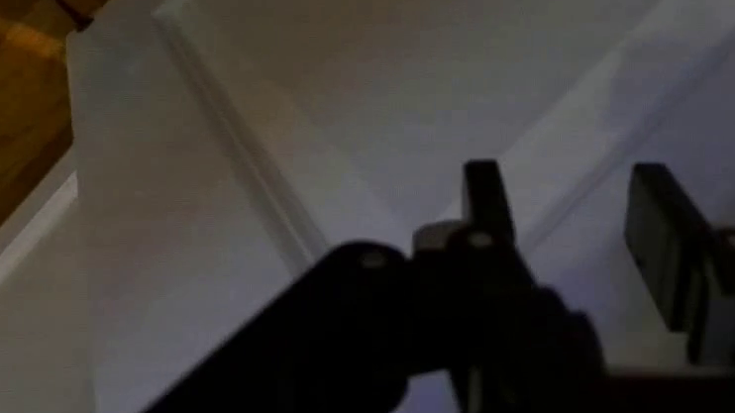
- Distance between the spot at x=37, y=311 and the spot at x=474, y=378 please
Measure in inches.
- about 30.3 in
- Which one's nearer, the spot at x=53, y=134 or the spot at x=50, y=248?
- the spot at x=50, y=248
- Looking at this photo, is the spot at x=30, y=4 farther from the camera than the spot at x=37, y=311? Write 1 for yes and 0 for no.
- 1
